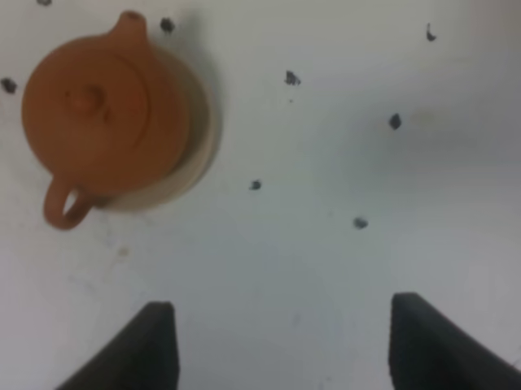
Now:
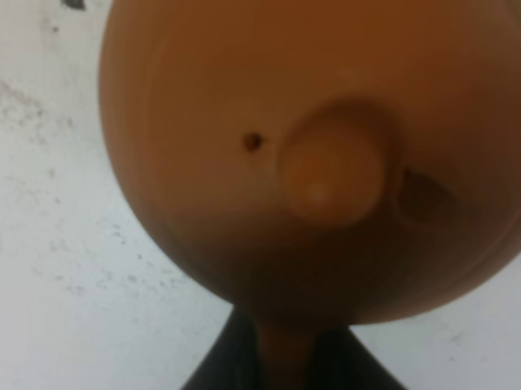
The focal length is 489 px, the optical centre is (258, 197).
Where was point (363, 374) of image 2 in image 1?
on the gripper
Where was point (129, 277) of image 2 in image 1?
[27, 221]
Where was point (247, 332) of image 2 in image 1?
on the gripper
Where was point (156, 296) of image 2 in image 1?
[41, 232]
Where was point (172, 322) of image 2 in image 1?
[48, 247]
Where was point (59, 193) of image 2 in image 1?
out of view
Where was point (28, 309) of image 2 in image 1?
out of view
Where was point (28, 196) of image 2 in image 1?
out of view
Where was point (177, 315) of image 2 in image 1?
[51, 242]
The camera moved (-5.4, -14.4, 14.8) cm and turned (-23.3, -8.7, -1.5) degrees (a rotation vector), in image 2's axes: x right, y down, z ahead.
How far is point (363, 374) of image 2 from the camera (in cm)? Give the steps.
Same point in image 1: it moves with the camera, so can't triangulate
Depth ≈ 8.2 cm
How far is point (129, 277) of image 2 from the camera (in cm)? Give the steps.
Same point in image 1: (27, 221)
Lens distortion: small
Corrected for the turn = (27, 221) rotated by (23.3, 8.7, 1.5) degrees = (103, 13)
Parallax in y = 13 - 277 = -264 px
Pixels from centre = 13 - 197 = -184 px
Depth = (focal length * move down - pixels from centre * move ahead) / parallax = (489 * (-14.4) - (-184) * 14.8) / (-264) = (-7041.6 - (-2723.2)) / (-264) = -4318.4 / (-264) = 16.4 cm
